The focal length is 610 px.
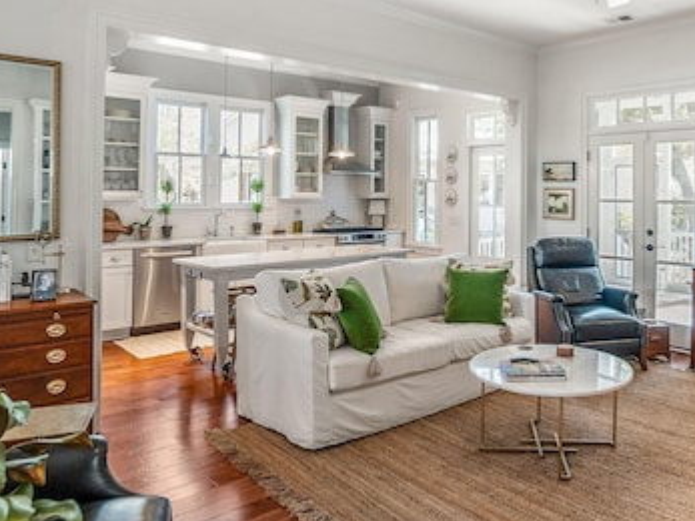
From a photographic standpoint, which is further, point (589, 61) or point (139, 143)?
point (139, 143)

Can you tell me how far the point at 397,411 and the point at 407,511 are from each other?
965mm

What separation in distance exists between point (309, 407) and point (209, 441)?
660mm

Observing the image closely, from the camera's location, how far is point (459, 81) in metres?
5.42

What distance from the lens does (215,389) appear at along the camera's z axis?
4696 mm

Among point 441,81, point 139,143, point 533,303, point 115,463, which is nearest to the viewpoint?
point 115,463

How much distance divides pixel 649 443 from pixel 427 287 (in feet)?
6.09

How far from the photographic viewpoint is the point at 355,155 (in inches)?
318

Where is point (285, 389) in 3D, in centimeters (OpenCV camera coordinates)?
(-32, 71, 362)

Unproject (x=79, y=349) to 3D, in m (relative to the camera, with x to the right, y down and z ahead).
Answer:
(-1.32, 0.43, 3.45)

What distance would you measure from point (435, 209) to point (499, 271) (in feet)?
11.8

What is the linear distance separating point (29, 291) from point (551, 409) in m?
3.07

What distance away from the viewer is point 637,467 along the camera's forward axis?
117 inches

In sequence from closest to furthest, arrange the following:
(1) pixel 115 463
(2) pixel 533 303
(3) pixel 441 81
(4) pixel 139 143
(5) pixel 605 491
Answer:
(5) pixel 605 491, (1) pixel 115 463, (2) pixel 533 303, (3) pixel 441 81, (4) pixel 139 143

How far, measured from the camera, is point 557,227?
6096 millimetres

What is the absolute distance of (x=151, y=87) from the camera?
22.3 ft

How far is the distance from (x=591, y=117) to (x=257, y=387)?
13.2ft

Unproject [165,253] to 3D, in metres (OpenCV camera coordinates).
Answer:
(-1.76, -0.10, 6.52)

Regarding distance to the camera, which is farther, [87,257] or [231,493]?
[87,257]

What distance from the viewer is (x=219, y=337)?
4943 millimetres

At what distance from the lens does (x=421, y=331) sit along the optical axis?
13.3ft

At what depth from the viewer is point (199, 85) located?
7109mm

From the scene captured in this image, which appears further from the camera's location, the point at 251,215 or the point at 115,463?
the point at 251,215
